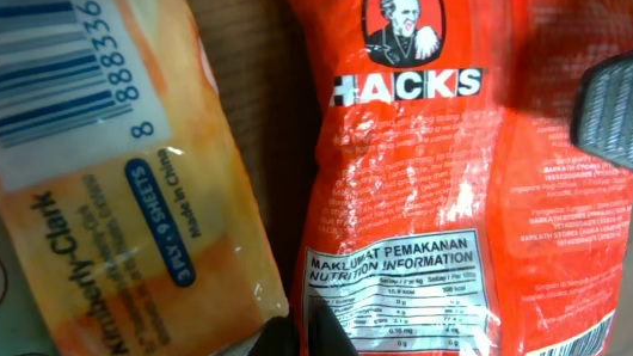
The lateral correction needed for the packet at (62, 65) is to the left.
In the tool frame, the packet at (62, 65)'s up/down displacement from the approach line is 6.1 centimetres up.
